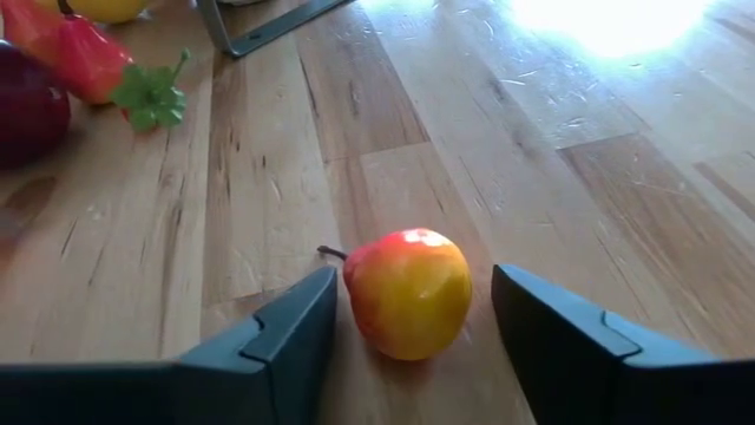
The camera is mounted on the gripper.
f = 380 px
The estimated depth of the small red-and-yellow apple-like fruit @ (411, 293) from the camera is 86mm.
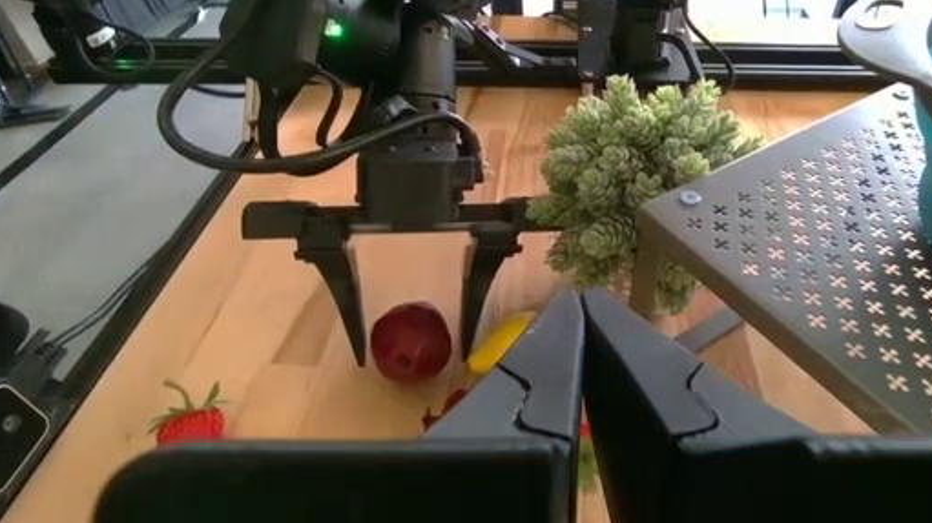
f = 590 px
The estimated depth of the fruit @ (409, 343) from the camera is 332mm.
